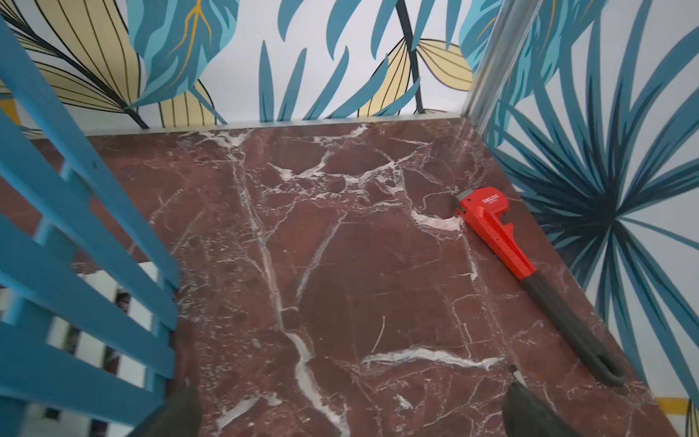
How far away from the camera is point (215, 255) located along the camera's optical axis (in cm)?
31.7

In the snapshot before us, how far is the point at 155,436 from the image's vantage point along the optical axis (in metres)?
0.07

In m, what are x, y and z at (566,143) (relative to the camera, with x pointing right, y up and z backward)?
(0.275, 0.088, -0.385)

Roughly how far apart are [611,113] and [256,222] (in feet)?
1.33

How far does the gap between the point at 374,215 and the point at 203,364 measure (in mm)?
224

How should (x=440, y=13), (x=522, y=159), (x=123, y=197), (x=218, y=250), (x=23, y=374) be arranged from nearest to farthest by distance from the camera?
(x=23, y=374)
(x=123, y=197)
(x=218, y=250)
(x=440, y=13)
(x=522, y=159)

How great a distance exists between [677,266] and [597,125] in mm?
156

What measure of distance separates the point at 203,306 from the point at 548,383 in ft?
1.06

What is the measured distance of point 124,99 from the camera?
0.42m

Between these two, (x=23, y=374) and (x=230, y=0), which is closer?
(x=23, y=374)

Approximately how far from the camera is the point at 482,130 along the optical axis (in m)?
0.54

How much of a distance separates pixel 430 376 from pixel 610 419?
0.508 feet

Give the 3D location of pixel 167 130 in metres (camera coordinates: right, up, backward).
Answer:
(-0.263, 0.118, -0.441)

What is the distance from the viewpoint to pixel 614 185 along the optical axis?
0.33 meters

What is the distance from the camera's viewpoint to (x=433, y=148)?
45.1cm

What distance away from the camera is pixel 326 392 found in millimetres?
250

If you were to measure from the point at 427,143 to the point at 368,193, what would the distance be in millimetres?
139

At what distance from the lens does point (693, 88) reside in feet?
0.86

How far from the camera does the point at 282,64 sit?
0.43 metres

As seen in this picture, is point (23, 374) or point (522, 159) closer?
point (23, 374)

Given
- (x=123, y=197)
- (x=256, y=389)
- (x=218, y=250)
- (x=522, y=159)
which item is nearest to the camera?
(x=123, y=197)

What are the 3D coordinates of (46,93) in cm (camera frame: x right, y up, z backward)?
(-15.9, 6.1, -16.0)

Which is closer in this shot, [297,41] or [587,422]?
[587,422]
